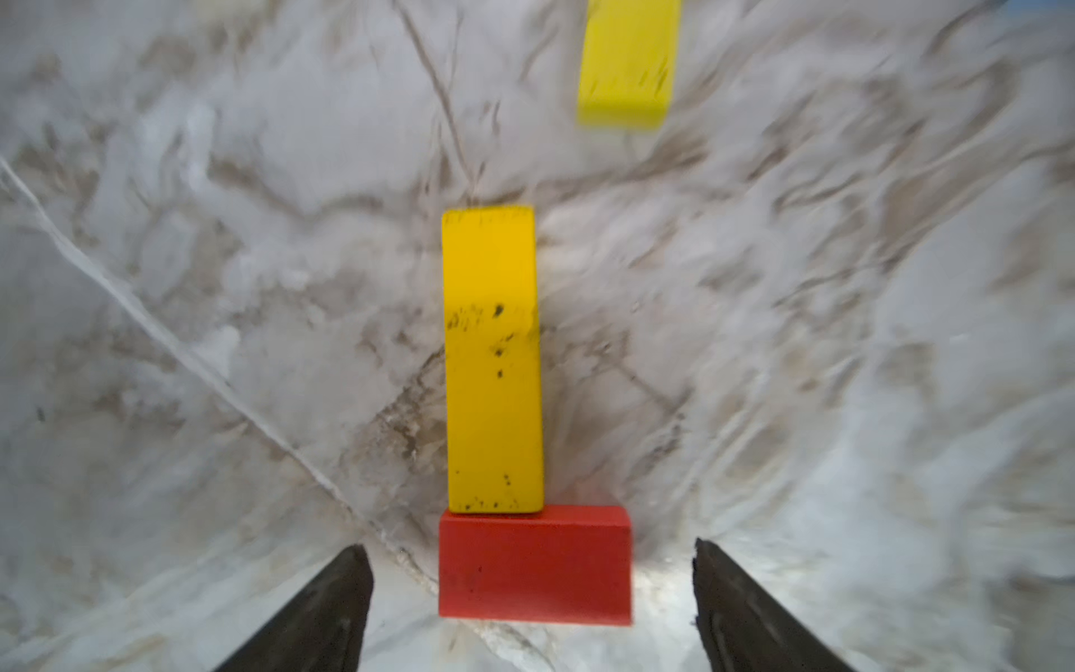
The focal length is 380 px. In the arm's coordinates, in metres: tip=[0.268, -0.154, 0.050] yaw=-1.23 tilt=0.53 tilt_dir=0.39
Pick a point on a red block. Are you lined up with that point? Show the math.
Red block: pixel (543, 565)
Going straight down, the gripper lands at: (533, 527)
Error right in the picture ≈ 0.003 m
Error up in the picture ≈ -0.012 m
Picture right, in the arm's axes = (cos(yaw), sin(yaw)) = (cos(-1.23), sin(-1.23)) = (0.334, -0.942)
Picture up, in the arm's axes = (-sin(yaw), cos(yaw)) = (0.942, 0.334)
Move = error right * picture right + error up * picture up = 0.003 * (0.334, -0.942) + (-0.012) * (0.942, 0.334) = (-0.010, -0.007) m
New position = tip + move = (0.268, -0.154) + (-0.010, -0.007) = (0.258, -0.161) m
Length of the move = sqrt((-0.010)^2 + (-0.007)^2) = 0.012 m
Lined up (within 0.02 m)? 0.012 < 0.02, so yes
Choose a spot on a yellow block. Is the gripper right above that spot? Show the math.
Yellow block: pixel (490, 262)
Going straight down, the gripper lands at: (533, 527)
Error right in the picture ≈ -0.013 m
Error up in the picture ≈ 0.079 m
Picture right, in the arm's axes = (cos(yaw), sin(yaw)) = (cos(-1.23), sin(-1.23)) = (0.334, -0.942)
Picture up, in the arm's axes = (-sin(yaw), cos(yaw)) = (0.942, 0.334)
Move = error right * picture right + error up * picture up = -0.013 * (0.334, -0.942) + 0.079 * (0.942, 0.334) = (0.070, 0.039) m
New position = tip + move = (0.268, -0.154) + (0.070, 0.039) = (0.338, -0.115) m
Length of the move = sqrt(0.070^2 + 0.039^2) = 0.080 m
Lined up (within 0.02 m)? 0.080 >= 0.02, so no
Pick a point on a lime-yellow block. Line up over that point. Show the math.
Lime-yellow block: pixel (632, 29)
Going straight down, the gripper lands at: (533, 527)
Error right in the picture ≈ 0.034 m
Error up in the picture ≈ 0.150 m
Picture right, in the arm's axes = (cos(yaw), sin(yaw)) = (cos(-1.23), sin(-1.23)) = (0.334, -0.942)
Picture up, in the arm's axes = (-sin(yaw), cos(yaw)) = (0.942, 0.334)
Move = error right * picture right + error up * picture up = 0.034 * (0.334, -0.942) + 0.150 * (0.942, 0.334) = (0.153, 0.018) m
New position = tip + move = (0.268, -0.154) + (0.153, 0.018) = (0.421, -0.136) m
Length of the move = sqrt(0.153^2 + 0.018^2) = 0.154 m
Lined up before moving (within 0.02 m)? 0.154 >= 0.02, so no
